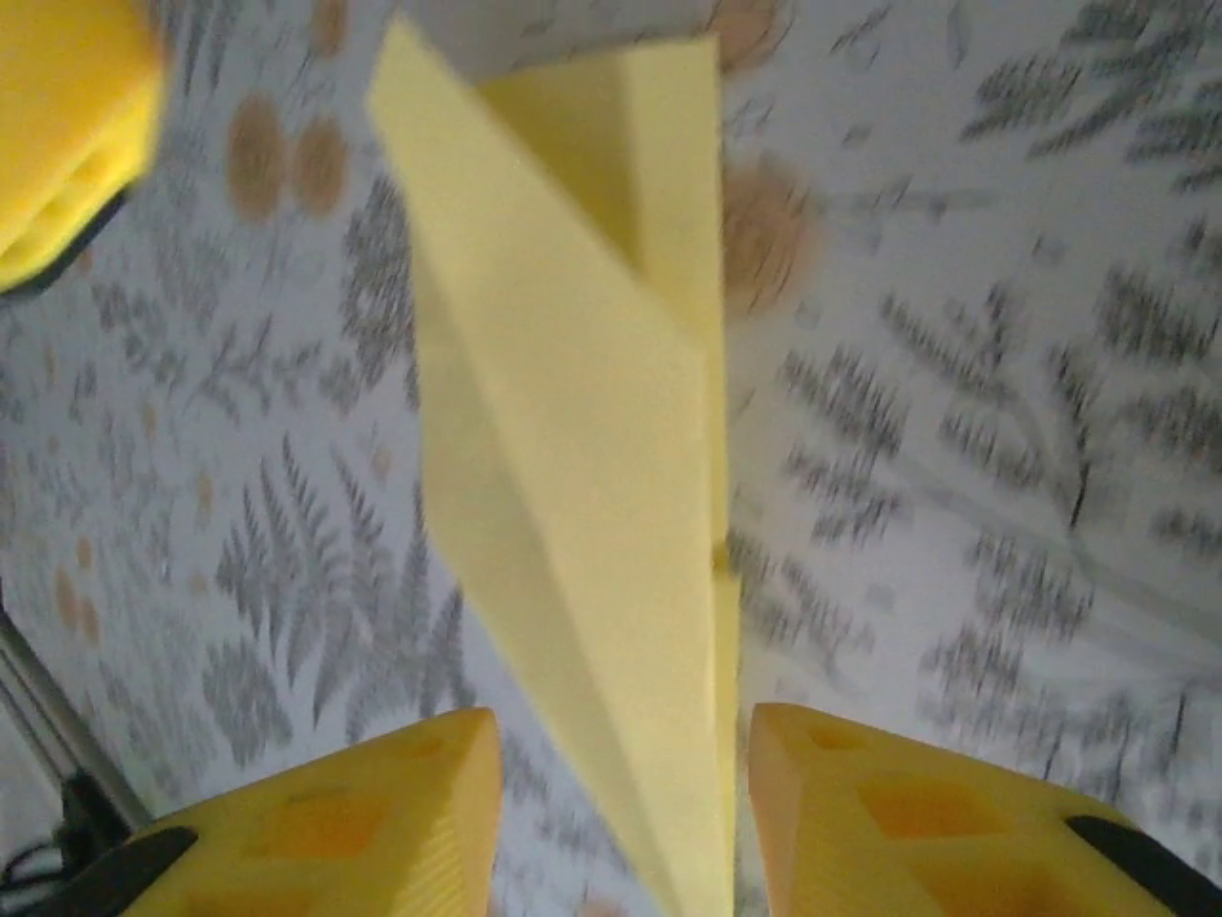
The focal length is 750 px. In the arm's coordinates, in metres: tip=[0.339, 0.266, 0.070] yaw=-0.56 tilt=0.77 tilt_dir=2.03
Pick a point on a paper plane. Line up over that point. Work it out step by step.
Paper plane: pixel (573, 440)
Going straight down, the gripper lands at: (818, 633)
Offset right in the picture ≈ -0.043 m
Offset up in the picture ≈ 0.036 m
Picture right, in the arm's axes = (cos(yaw), sin(yaw)) = (cos(-0.56), sin(-0.56)) = (0.847, -0.531)
Picture up, in the arm's axes = (-sin(yaw), cos(yaw)) = (0.531, 0.847)
Move = offset right * picture right + offset up * picture up = -0.043 * (0.847, -0.531) + 0.036 * (0.531, 0.847) = (-0.017, 0.053) m
Target = tip + move = (0.339, 0.266) + (-0.017, 0.053) = (0.322, 0.319) m
Distance to move = sqrt((-0.017)^2 + 0.053^2) = 0.056 m
Lined up before moving (within 0.02 m)? 0.056 >= 0.02, so no
